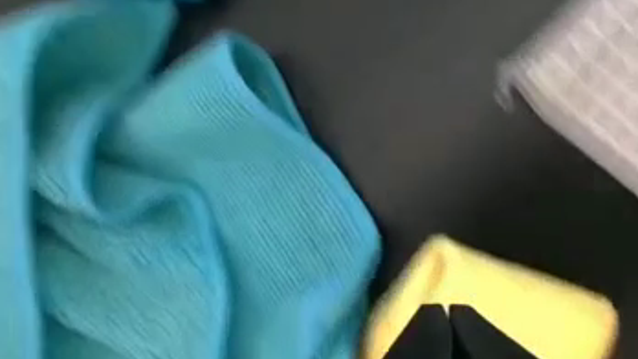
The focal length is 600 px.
Checking: how far is the spot at (54,87) from my camera right now, in meters?
About 0.204 meters
Camera distance of the spot at (109,348), in meters?
About 0.224 meters
How far back from the spot at (629,195) is the spot at (105,17) along the optical axis, in meters?
About 0.028 meters
How far is the spot at (230,127) located from the spot at (611,200), in meters?
About 0.122 meters
How far is the spot at (54,87) away from the spot at (629,195), in meters?
About 0.186 meters
